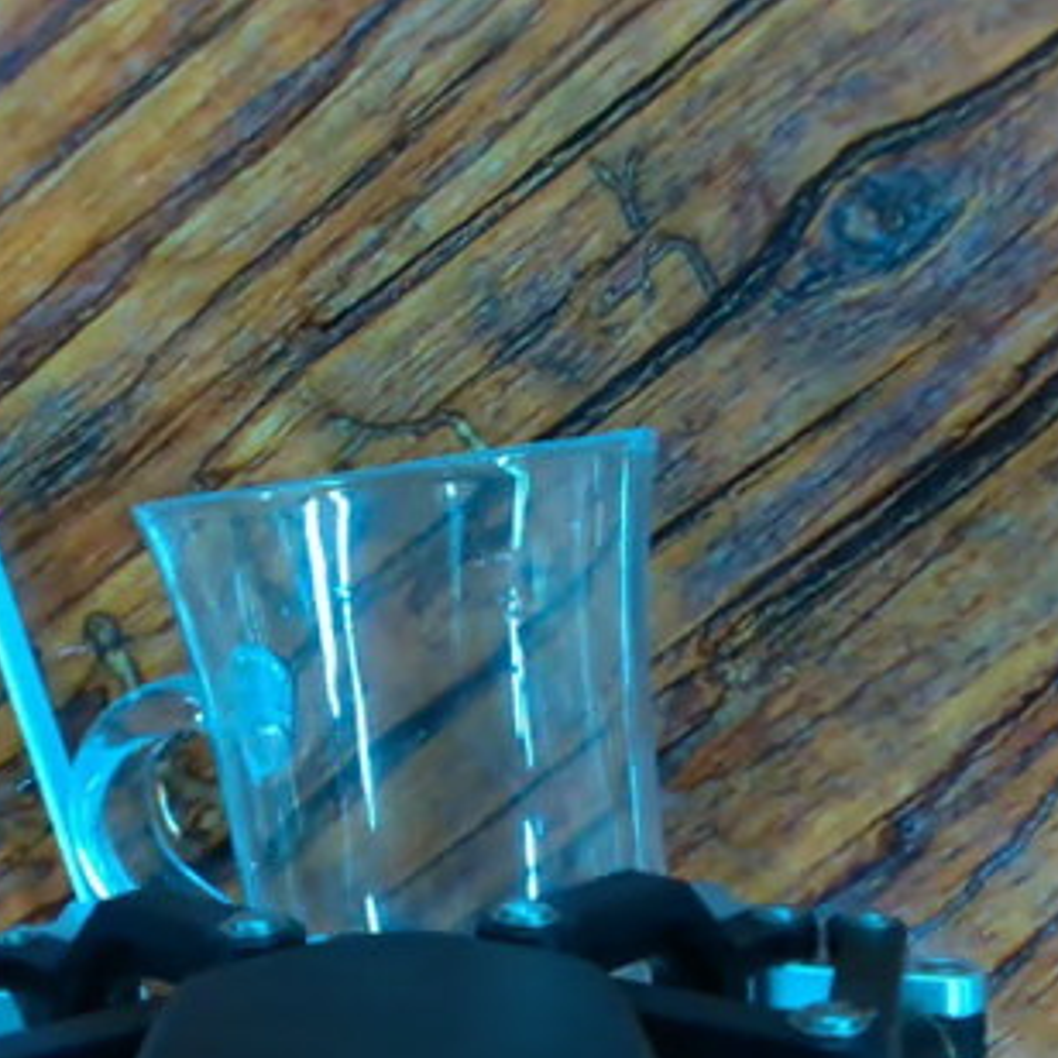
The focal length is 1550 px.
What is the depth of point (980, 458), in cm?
30.1
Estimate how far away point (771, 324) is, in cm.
30.6
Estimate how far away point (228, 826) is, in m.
0.31
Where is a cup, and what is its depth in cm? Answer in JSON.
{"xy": [413, 699], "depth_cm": 27.1}
